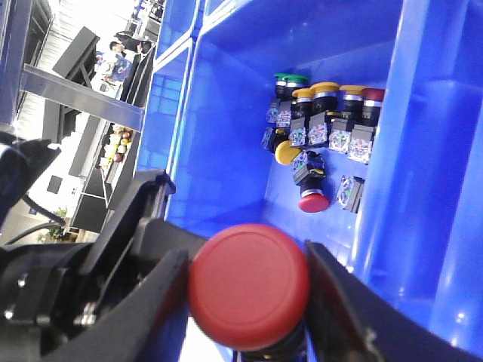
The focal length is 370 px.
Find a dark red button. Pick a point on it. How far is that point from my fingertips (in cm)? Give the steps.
Where the fingertips would meet: pixel (248, 274), depth ≈ 11.7 cm
Dark red button: pixel (249, 283), depth ≈ 10.3 cm
Forward = object depth − fingertip depth = 10.3 − 11.7 = -1.4 cm
Right of the fingertips ≈ 0.0 cm
Down from the fingertips ≈ -0.1 cm
Distance = √(forward² + right² + down²) = √((-1.4)² + 0.0² + (-0.1)²) = 1.4 cm
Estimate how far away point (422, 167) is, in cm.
18.2
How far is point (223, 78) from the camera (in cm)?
57.8
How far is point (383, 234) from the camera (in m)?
0.18
